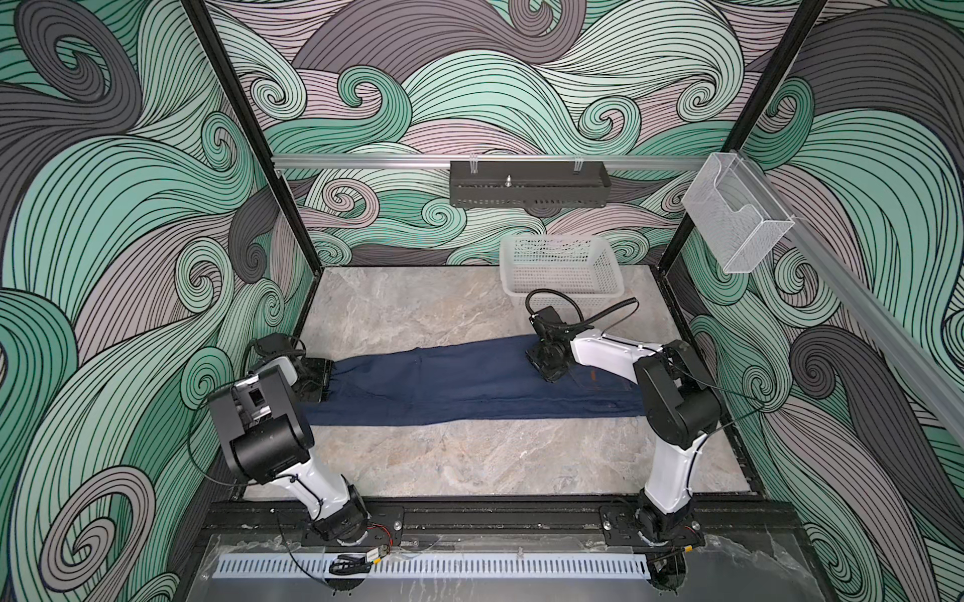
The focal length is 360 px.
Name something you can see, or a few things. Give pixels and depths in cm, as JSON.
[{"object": "black base mounting rail", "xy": [415, 524], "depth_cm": 75.8}, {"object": "white slotted cable duct", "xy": [288, 566], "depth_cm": 70.7}]
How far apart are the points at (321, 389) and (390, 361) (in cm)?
19.7
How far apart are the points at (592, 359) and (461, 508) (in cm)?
43.2
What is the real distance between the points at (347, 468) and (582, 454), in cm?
54.2
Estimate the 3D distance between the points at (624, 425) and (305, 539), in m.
0.745
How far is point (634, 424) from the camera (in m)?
0.899
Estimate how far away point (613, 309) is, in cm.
66.9
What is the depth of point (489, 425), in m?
0.894
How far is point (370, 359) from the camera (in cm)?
98.4
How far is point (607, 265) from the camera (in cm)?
115.7
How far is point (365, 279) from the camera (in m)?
1.216
